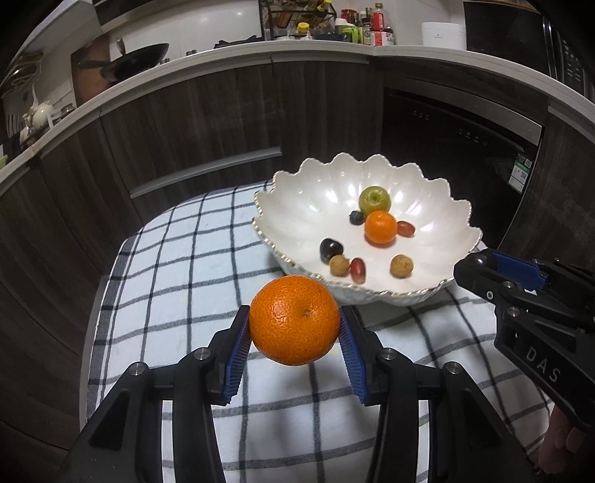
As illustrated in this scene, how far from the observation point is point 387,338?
7.94 inches

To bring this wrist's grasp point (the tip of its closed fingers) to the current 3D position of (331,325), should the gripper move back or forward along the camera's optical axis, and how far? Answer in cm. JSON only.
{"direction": "back", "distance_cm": 3.0}

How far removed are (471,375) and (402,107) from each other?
30.69 inches

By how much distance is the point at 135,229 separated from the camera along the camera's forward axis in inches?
29.93

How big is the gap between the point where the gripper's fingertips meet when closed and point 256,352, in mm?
104

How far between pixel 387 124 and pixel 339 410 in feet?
2.909

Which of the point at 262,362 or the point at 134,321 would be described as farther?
the point at 134,321

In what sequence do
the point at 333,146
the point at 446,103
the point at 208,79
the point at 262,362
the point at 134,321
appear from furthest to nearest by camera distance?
the point at 333,146 > the point at 208,79 > the point at 446,103 > the point at 134,321 > the point at 262,362

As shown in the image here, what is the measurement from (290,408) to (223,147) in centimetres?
75.7

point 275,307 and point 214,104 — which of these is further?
point 214,104

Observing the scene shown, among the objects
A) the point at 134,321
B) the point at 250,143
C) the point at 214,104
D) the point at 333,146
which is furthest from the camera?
the point at 333,146

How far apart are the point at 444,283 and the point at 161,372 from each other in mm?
213

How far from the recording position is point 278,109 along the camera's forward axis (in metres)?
0.651

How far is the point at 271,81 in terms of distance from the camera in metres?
0.576

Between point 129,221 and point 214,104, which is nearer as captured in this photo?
point 214,104

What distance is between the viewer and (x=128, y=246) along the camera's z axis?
327 millimetres

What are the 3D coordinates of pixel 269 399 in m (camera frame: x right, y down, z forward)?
(-0.022, 0.129, 0.170)

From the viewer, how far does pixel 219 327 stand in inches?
8.85

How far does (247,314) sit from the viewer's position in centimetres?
10.5

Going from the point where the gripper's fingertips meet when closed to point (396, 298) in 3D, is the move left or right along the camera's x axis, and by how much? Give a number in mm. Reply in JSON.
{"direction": "right", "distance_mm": 82}

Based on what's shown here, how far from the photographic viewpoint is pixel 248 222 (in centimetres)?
35.3

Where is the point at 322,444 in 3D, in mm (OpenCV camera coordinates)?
(22, 156, 136)

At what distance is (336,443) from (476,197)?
2.072ft

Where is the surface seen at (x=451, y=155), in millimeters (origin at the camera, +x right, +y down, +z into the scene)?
(444, -277, 490)

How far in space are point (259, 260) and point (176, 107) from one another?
2.027ft

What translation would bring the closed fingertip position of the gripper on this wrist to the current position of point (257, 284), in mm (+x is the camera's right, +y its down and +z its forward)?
(-44, 2, 136)

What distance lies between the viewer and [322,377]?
0.182m
